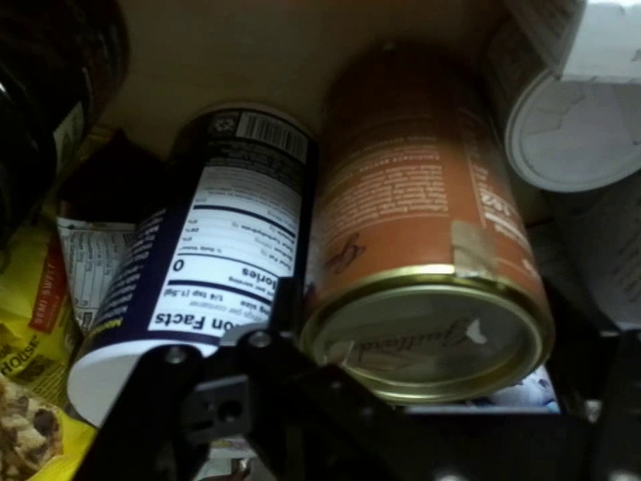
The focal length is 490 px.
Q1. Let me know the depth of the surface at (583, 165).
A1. Its depth is about 19.3 cm.

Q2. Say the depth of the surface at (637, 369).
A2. Estimated at 9.9 cm.

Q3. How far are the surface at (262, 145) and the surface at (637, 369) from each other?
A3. ~16.9 cm

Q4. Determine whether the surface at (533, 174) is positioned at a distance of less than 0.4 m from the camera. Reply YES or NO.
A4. YES

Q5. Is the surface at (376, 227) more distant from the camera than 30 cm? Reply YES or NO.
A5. NO

